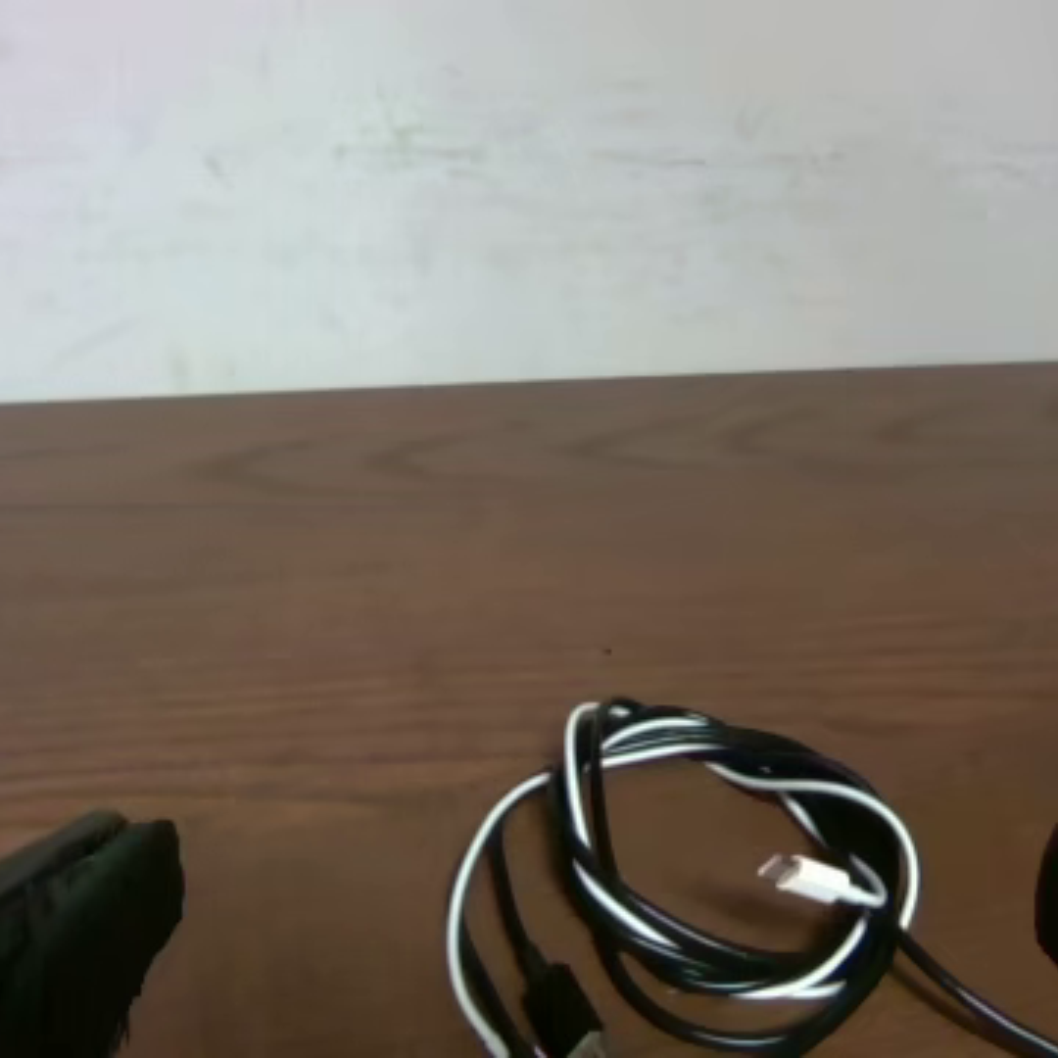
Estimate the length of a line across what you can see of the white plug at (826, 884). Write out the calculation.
Physical size: about 3.7 cm
Opposite edges: (765, 864), (879, 902)
Size in the image = sqrt((879 - 765)^2 + (902 - 864)^2) = 120 px
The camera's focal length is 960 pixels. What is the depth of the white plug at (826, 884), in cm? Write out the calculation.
Distance = focal length * physical size / size in the image = 960 * 3.7 / 120 = 29.6 cm
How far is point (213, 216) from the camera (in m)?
0.504
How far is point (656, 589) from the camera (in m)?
0.429
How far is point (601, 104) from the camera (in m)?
0.534
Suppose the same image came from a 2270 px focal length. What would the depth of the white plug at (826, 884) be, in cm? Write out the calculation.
Distance = focal length * physical size / size in the image = 2270 * 3.7 / 120 = 70.0 cm
